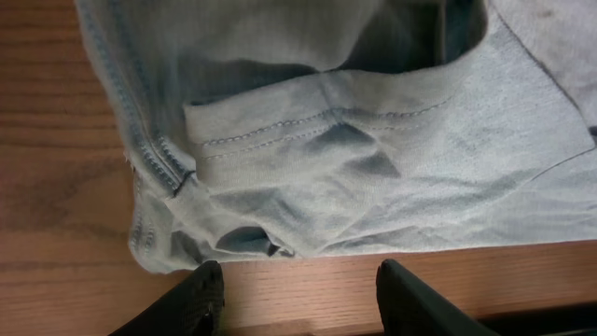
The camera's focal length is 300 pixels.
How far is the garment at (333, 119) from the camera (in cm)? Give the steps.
Actual size ≈ 23.4 cm
Endpoints: (122, 135), (576, 101)
Size in the image = √((576 - 122)² + (135 - 101)²) = 455 px
Depth = focal length × actual size / size in the image = 300 × 23.4 / 455 = 15.4 cm
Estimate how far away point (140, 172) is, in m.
0.138
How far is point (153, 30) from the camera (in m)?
0.116
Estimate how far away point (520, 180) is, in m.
0.191
